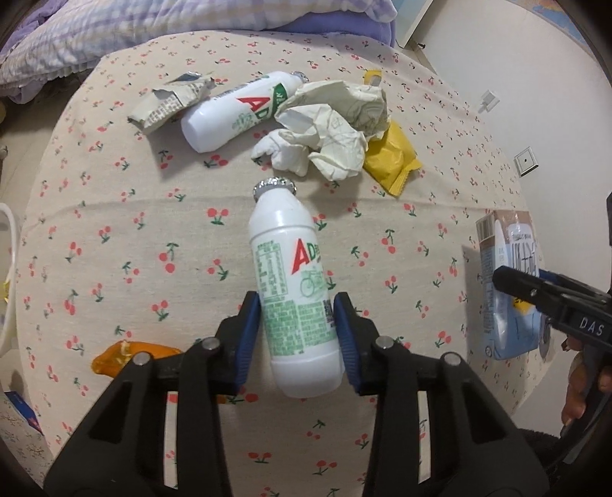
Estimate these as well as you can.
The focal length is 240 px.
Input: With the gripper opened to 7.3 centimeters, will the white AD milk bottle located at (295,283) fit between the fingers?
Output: yes
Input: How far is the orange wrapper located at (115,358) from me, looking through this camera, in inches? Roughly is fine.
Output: Roughly 3 inches from the viewpoint.
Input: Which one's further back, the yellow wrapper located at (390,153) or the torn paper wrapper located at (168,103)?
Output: The yellow wrapper is the farther one.
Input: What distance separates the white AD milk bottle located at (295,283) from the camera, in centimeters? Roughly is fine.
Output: 10 centimeters.
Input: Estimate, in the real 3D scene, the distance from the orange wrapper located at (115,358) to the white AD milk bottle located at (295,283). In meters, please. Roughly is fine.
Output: approx 0.11 meters
